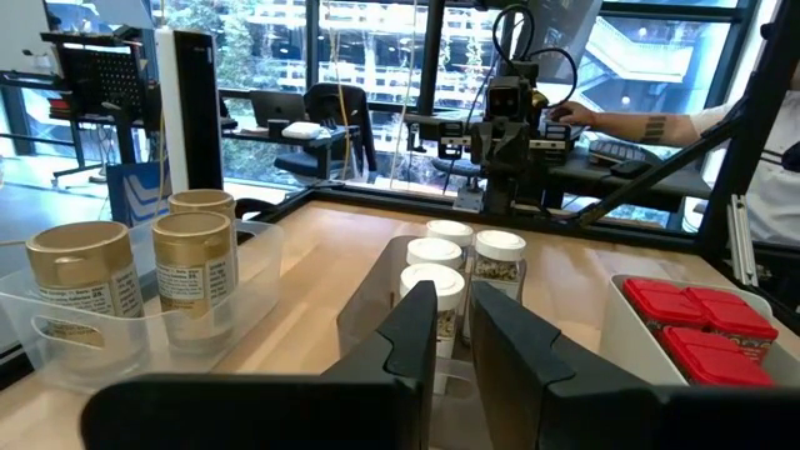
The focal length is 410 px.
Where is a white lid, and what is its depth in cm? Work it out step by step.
Pixel: (498, 244)
Endpoints: (476, 241), (523, 250)
Apparent span = √((523 - 476)² + (250 - 241)²) = 48 px
Physical span ≈ 4.0 cm
Distance from the camera = focal length × physical span / apparent span = 410 × 4.0 / 48 = 34.2 cm
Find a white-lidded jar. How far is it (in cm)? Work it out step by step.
Pixel: (434, 250)
Endpoints: (408, 249), (461, 255)
Apparent span = √((461 - 408)² + (255 - 249)²) = 53 px
Physical span ≈ 4.2 cm
Distance from the camera = focal length × physical span / apparent span = 410 × 4.2 / 53 = 32.5 cm
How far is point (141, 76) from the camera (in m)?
2.197
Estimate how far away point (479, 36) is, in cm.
227.9
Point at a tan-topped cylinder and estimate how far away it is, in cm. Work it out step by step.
Pixel: (190, 233)
Endpoints: (190, 213), (200, 349)
Apparent span = √((200 - 190)² + (349 - 213)²) = 136 px
Physical span ≈ 11.2 cm
Distance from the camera = focal length × physical span / apparent span = 410 × 11.2 / 136 = 33.8 cm
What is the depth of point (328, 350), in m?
0.370
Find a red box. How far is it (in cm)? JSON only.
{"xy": [713, 363], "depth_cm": 25.0}
